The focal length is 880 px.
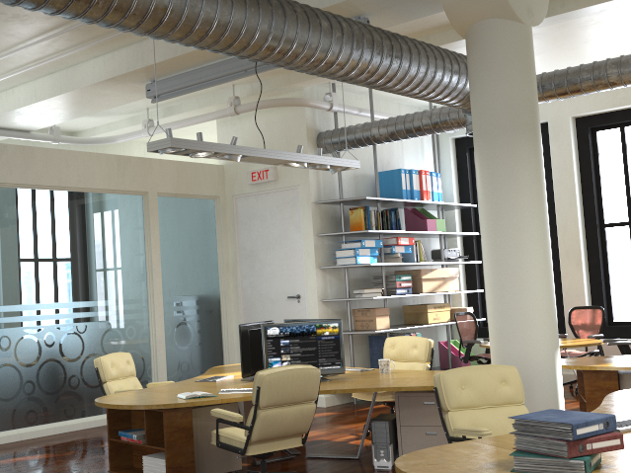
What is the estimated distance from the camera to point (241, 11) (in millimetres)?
6094

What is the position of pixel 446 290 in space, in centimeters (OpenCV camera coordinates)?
(189, 80, 1362)

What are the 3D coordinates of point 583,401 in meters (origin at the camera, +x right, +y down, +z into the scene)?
(2.69, 1.70, 9.74)

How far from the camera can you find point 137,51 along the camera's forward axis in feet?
31.4

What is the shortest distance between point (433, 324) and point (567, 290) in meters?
2.22

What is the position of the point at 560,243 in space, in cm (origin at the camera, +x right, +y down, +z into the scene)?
(358, 10, 1410)

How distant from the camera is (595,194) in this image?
14.1 metres

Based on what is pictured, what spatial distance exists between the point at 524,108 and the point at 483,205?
0.84m

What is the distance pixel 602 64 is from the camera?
31.6 ft

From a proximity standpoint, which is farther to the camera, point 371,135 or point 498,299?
point 371,135

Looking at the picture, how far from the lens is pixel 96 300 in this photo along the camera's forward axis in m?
11.0

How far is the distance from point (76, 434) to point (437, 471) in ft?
22.7

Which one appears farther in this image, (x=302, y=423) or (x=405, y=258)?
(x=405, y=258)

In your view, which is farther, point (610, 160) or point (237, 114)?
point (610, 160)

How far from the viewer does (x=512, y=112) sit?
7.48 metres

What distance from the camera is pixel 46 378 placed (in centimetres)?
1023

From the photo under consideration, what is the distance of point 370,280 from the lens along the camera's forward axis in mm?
13212

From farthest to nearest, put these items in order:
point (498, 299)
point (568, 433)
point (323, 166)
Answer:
point (323, 166) > point (498, 299) > point (568, 433)

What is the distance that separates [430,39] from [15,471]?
21.8 ft

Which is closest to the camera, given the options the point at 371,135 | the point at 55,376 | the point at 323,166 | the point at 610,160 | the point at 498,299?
the point at 498,299

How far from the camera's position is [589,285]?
1404cm

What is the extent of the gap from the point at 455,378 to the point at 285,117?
6.98 meters

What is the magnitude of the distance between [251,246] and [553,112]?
5067mm
